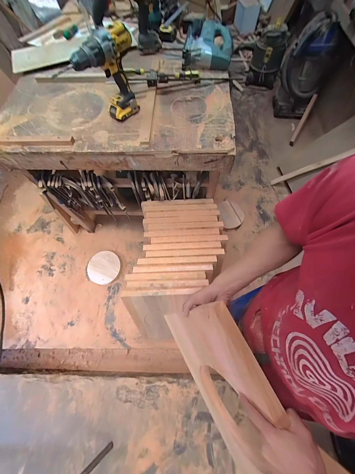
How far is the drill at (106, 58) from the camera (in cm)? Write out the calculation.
Endpoints: (116, 21), (122, 121)
Physical size ≈ 35.5 cm
Size in pixels = √((122 - 116)² + (121 - 21)²) = 100 px
Focal length ≈ 190 px
Distance = focal length × physical size / size in pixels = 190 × 35.5 / 100 = 67.5 cm
